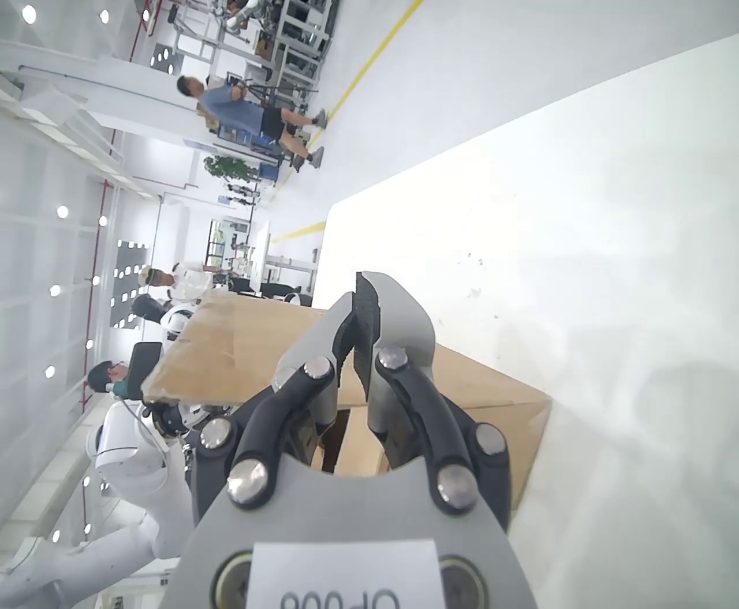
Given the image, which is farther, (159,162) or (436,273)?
(159,162)

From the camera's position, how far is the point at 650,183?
169 millimetres

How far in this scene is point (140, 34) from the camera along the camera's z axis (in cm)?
471.5

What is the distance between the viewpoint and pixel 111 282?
19.354 ft

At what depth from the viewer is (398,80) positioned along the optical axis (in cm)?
187.9

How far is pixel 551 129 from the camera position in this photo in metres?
0.238

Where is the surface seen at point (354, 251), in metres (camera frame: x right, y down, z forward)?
(-0.013, -0.098, 0.638)

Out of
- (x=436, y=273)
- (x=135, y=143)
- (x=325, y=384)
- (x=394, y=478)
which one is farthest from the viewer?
(x=135, y=143)

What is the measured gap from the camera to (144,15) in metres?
4.661

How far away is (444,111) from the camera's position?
4.559ft

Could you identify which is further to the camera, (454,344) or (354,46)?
(354,46)

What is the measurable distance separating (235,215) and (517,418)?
7191 millimetres

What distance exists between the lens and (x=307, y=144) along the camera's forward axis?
424.0cm

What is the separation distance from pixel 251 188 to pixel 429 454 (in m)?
6.971

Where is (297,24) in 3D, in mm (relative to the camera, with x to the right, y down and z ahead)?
(-842, -3672, 3534)

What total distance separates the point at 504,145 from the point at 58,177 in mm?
7493

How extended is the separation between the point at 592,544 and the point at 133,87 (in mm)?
6812

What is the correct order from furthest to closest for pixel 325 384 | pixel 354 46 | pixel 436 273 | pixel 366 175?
pixel 354 46 > pixel 366 175 > pixel 436 273 > pixel 325 384

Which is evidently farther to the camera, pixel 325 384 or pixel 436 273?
pixel 436 273

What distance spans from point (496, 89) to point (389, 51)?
1447 millimetres

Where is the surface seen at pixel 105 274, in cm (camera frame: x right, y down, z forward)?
(-556.1, -43.6, 586.2)

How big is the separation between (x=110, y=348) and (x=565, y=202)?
8.142 m

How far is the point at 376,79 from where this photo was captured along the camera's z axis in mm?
2213
